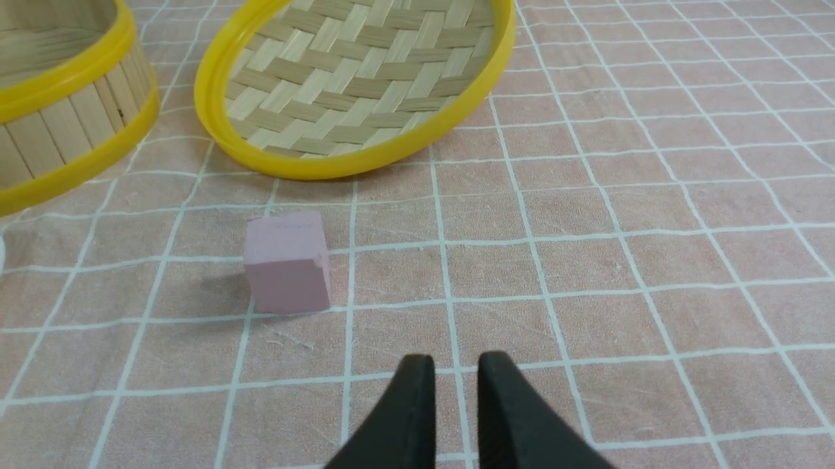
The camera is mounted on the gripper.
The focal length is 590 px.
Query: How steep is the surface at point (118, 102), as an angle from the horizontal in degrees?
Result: 90 deg.
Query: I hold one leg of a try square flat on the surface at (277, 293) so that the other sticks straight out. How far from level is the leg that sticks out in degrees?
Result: 0 deg.
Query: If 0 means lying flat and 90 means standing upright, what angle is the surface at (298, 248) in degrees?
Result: 1 deg.
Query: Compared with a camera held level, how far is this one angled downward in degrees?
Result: 42 deg.
